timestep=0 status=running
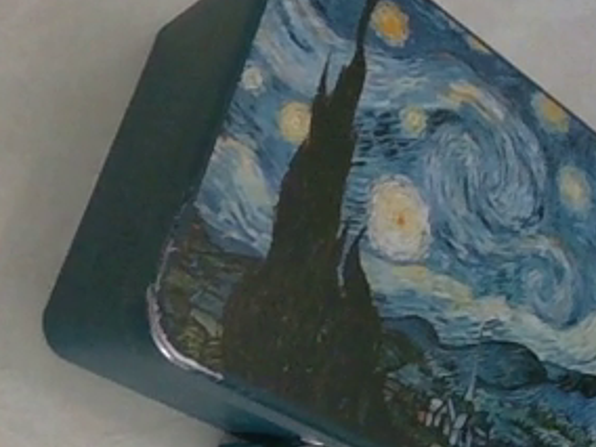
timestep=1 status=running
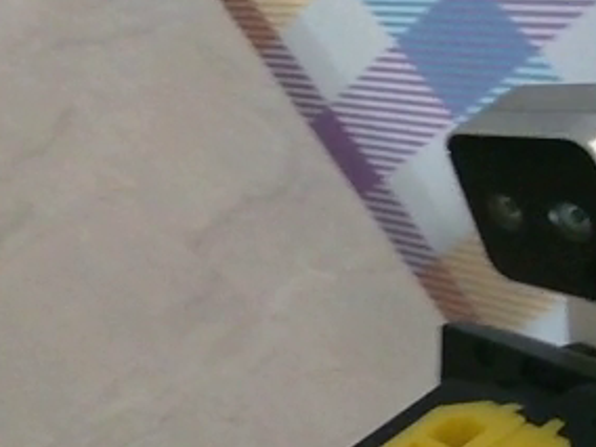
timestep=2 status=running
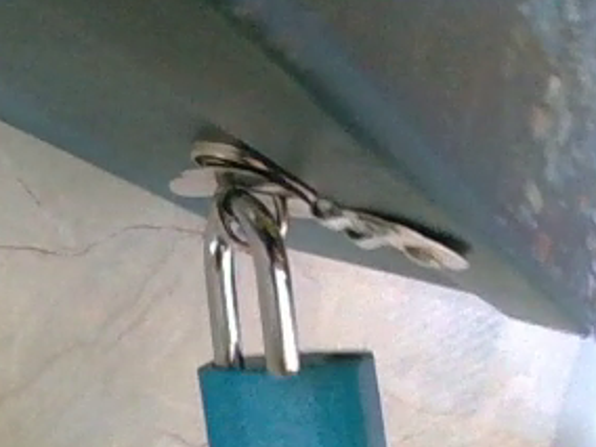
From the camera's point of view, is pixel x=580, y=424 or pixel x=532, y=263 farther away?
Pixel x=580, y=424.

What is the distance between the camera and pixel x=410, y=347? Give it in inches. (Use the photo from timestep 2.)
About 11.9 inches.

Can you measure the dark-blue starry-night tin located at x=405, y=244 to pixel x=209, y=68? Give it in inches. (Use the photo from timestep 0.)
About 2.8 inches.

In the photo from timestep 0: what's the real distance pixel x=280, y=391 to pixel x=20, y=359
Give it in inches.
About 3.3 inches.

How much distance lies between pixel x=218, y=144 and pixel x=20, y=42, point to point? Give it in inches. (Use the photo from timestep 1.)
About 6.6 inches.

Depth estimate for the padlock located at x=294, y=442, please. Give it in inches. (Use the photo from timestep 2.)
About 4.4 inches.

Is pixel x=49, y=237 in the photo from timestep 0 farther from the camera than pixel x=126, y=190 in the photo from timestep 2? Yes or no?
Yes.

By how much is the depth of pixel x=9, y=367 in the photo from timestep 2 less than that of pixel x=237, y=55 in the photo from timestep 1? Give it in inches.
23.4 inches.

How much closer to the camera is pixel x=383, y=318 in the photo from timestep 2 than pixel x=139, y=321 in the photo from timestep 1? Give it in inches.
8.3 inches.

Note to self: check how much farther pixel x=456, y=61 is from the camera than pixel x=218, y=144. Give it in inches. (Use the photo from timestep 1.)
About 3.9 inches.

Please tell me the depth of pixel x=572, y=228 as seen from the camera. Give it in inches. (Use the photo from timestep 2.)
About 4.9 inches.

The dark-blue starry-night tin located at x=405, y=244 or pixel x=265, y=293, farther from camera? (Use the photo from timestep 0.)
The dark-blue starry-night tin located at x=405, y=244.

